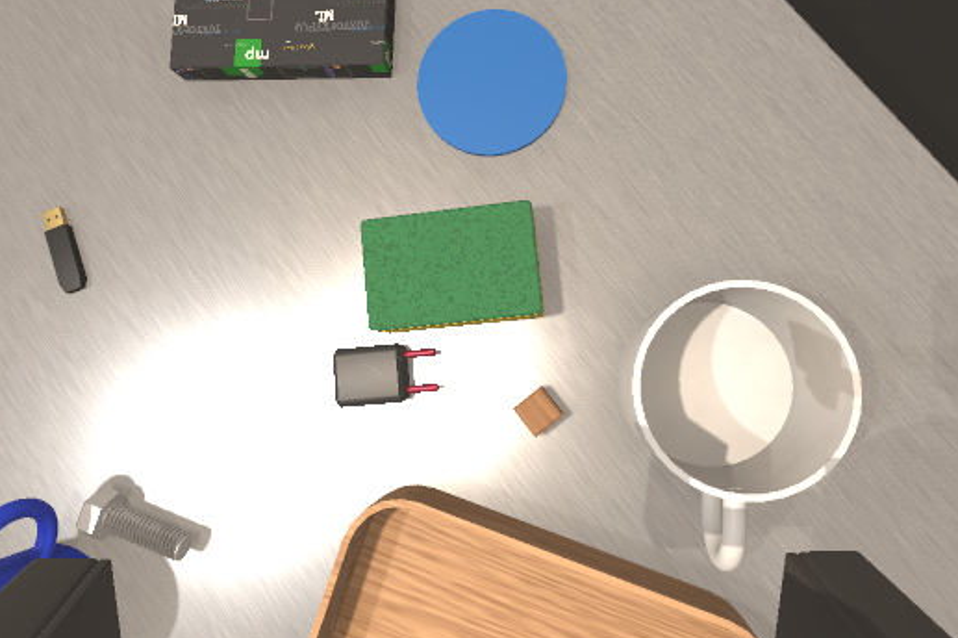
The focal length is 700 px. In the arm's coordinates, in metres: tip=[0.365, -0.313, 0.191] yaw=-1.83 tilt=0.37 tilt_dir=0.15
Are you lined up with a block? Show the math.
Block: at (538, 410)
Spot straight below the gripper: (536, 425)
Gap right in the picture ≈ 0.001 m
Gap up in the picture ≈ 0.008 m
Picture right, in the arm's axes = (cos(yaw), sin(yaw)) = (cos(-1.83), sin(-1.83)) = (-0.256, -0.967)
Picture up, in the arm's axes = (-sin(yaw), cos(yaw)) = (0.967, -0.256)
Move = gap right × picture right + gap up × picture up = 0.001 × (-0.256, -0.967) + 0.008 × (0.967, -0.256) = (0.007, -0.003) m
Target = tip + move = (0.365, -0.313) + (0.007, -0.003) = (0.372, -0.316) m
Distance to move = √(0.007² + (-0.003)²) = 0.008 m
Lined up (within 0.02 m)? 0.008 < 0.02, so yes
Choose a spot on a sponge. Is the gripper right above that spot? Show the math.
Sponge: at (453, 267)
Spot straight below the gripper: (536, 425)
Gap right in the picture ≈ -0.041 m
Gap up in the picture ≈ 0.080 m
Picture right, in the arm's axes = (cos(yaw), sin(yaw)) = (cos(-1.83), sin(-1.83)) = (-0.256, -0.967)
Picture up, in the arm's axes = (-sin(yaw), cos(yaw)) = (0.967, -0.256)
Move = gap right × picture right + gap up × picture up = -0.041 × (-0.256, -0.967) + 0.080 × (0.967, -0.256) = (0.088, 0.019) m
Target = tip + move = (0.365, -0.313) + (0.088, 0.019) = (0.453, -0.294) m
Distance to move = √(0.088² + 0.019²) = 0.090 m
Lined up (within 0.02 m)? 0.090 ≥ 0.02, so no
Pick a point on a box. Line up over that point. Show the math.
Box: at (284, 28)
Spot straight below the gripper: (536, 425)
Gap right in the picture ≈ -0.140 m
Gap up in the picture ≈ 0.221 m
Picture right, in the arm's axes = (cos(yaw), sin(yaw)) = (cos(-1.83), sin(-1.83)) = (-0.256, -0.967)
Picture up, in the arm's axes = (-sin(yaw), cos(yaw)) = (0.967, -0.256)
Move = gap right × picture right + gap up × picture up = -0.140 × (-0.256, -0.967) + 0.221 × (0.967, -0.256) = (0.250, 0.079) m
Target = tip + move = (0.365, -0.313) + (0.250, 0.079) = (0.615, -0.234) m
Distance to move = √(0.250² + 0.079²) = 0.262 m
Lined up before the move (within 0.02 m)? 0.262 ≥ 0.02, so no
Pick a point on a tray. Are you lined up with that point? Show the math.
Tray: at (516, 637)
Spot straight below the gripper: (536, 425)
Gap right in the picture ≈ -0.012 m
Gap up in the picture ≈ -0.111 m
Picture right, in the arm's axes = (cos(yaw), sin(yaw)) = (cos(-1.83), sin(-1.83)) = (-0.256, -0.967)
Picture up, in the arm's axes = (-sin(yaw), cos(yaw)) = (0.967, -0.256)
Move = gap right × picture right + gap up × picture up = -0.012 × (-0.256, -0.967) + (-0.111) × (0.967, -0.256) = (-0.104, 0.040) m
Target = tip + move = (0.365, -0.313) + (-0.104, 0.040) = (0.261, -0.273) m
Distance to move = √((-0.104)² + 0.040²) = 0.111 m
Lined up (within 0.02 m)? 0.111 ≥ 0.02, so no
